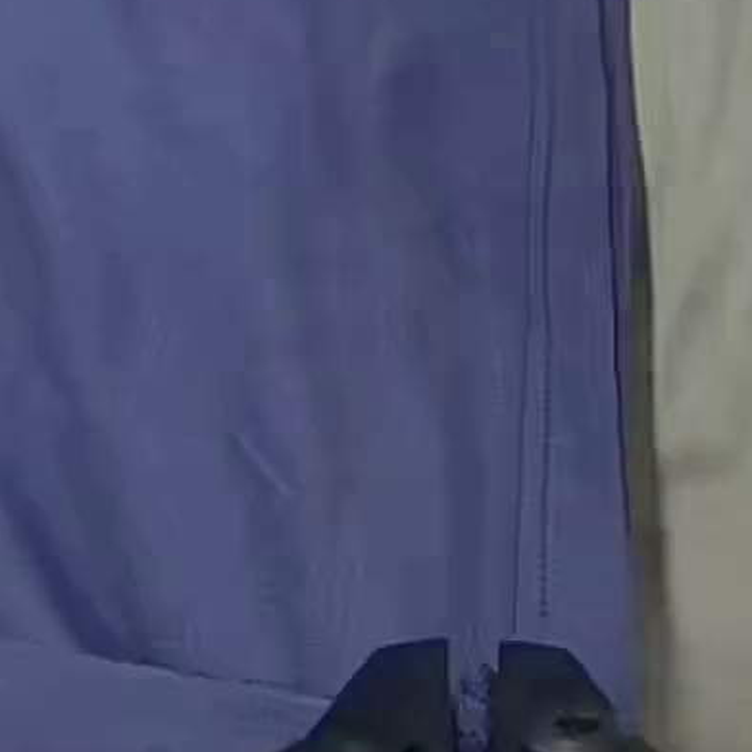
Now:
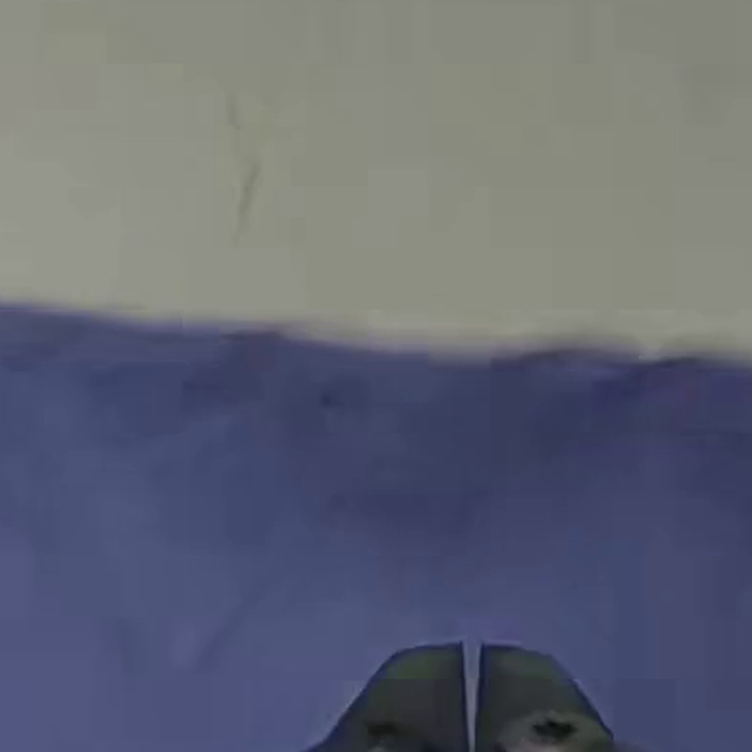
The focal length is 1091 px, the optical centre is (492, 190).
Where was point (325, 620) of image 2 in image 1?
out of view
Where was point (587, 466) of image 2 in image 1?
out of view
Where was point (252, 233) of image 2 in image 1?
out of view
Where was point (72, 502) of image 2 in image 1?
out of view
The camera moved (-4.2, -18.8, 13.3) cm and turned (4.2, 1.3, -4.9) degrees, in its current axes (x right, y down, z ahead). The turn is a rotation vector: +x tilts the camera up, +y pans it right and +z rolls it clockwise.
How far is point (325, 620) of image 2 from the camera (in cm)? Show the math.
In image 1: out of view, so can't triangulate
Depth by eye ≈ 21.7 cm
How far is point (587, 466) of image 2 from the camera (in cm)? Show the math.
In image 1: out of view, so can't triangulate
Depth by eye ≈ 23.3 cm
